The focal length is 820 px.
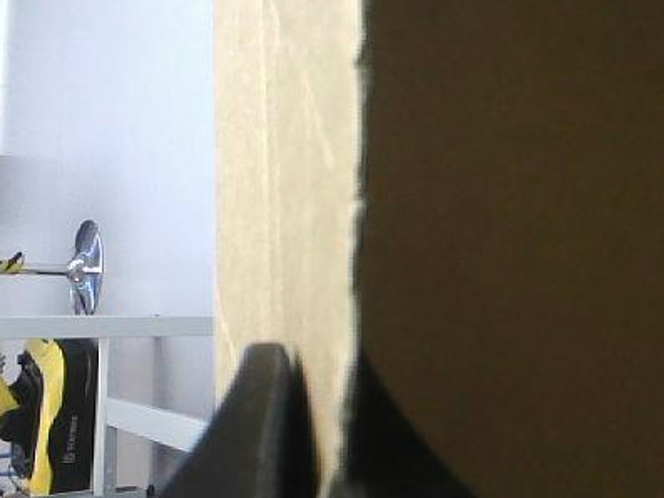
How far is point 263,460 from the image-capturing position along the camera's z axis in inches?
3.39

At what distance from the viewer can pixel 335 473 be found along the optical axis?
8.6 centimetres

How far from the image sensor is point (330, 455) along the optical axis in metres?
0.089

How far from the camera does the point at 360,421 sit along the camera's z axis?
94 mm

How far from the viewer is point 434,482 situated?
83mm
